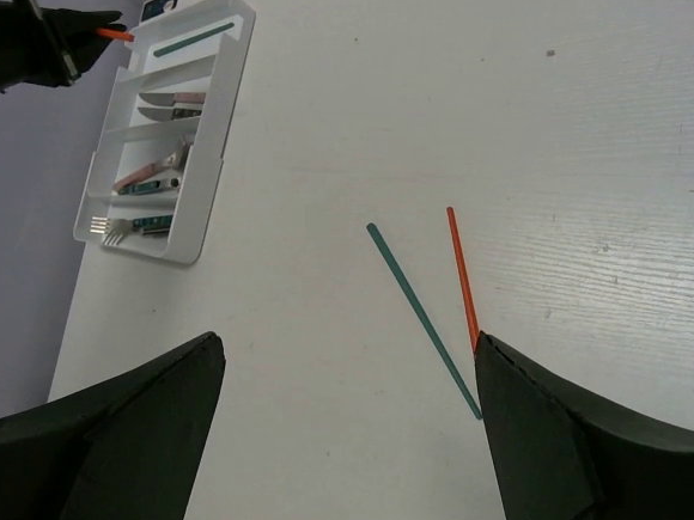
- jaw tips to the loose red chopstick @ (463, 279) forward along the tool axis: 0.152 m.
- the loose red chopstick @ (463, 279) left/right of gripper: Right.
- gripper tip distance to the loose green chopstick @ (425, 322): 0.227 m.
